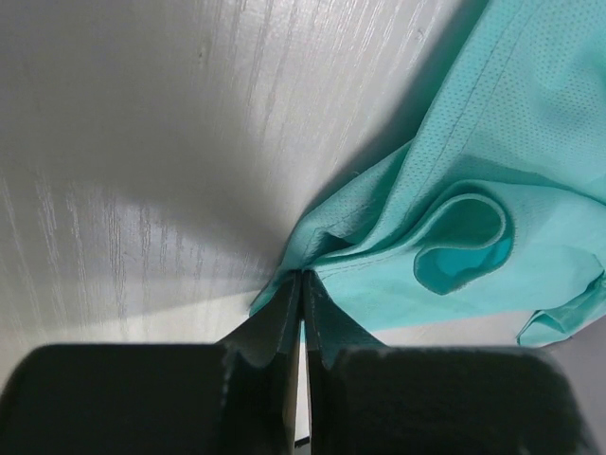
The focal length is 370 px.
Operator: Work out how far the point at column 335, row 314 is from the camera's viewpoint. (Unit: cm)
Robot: 9.7 cm
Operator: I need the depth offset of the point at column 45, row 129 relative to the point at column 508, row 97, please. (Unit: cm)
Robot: -3.7 cm
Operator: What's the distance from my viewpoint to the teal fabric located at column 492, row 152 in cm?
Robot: 12.5 cm
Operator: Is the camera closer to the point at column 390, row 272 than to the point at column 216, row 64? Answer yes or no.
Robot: no
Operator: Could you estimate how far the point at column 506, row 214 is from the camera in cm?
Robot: 13.9 cm
